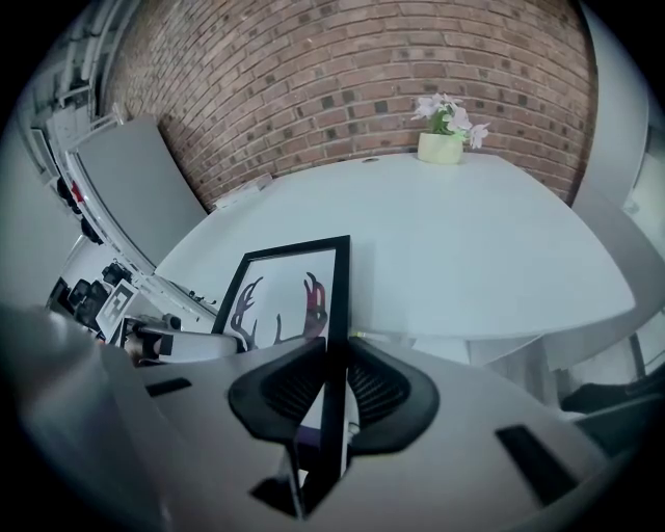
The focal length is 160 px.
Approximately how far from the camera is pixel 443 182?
0.26 metres

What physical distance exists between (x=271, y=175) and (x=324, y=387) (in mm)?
827

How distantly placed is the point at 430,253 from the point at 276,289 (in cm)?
17.1

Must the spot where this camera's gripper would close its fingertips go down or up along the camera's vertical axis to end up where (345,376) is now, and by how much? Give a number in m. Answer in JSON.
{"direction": "down", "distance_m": 0.033}

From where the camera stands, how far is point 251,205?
0.46 meters

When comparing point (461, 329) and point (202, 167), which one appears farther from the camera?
point (202, 167)

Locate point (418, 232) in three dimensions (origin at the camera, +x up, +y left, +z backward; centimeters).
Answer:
(3.7, -10.4, -18.7)

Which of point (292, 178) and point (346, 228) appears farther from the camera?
point (292, 178)

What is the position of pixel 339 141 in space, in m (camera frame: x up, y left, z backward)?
(0.456, -0.008, -0.513)

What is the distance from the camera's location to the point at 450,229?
0.17 metres

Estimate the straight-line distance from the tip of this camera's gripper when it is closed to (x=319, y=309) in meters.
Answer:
0.03

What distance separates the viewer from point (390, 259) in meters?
0.17

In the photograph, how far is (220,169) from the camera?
2.249 ft

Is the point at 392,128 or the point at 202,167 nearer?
the point at 392,128

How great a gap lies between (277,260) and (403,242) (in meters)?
0.15

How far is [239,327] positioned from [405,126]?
2.265 feet

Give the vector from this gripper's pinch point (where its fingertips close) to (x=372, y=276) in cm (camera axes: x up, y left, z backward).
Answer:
(3.7, -4.4, -5.3)

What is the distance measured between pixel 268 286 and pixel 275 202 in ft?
1.07

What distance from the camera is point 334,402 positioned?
3.67 inches

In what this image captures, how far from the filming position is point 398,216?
0.22 meters

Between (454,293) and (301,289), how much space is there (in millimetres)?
144

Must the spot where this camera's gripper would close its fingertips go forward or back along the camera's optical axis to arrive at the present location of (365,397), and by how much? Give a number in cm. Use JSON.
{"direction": "back", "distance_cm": 2.5}

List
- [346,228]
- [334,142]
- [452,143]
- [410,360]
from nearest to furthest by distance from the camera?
[410,360], [346,228], [452,143], [334,142]

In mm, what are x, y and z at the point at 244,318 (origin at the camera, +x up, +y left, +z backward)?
(-60, 96, -144)

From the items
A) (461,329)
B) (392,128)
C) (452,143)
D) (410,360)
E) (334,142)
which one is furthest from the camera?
(334,142)

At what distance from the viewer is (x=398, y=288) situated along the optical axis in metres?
0.14

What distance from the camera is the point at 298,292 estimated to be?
0.15 metres
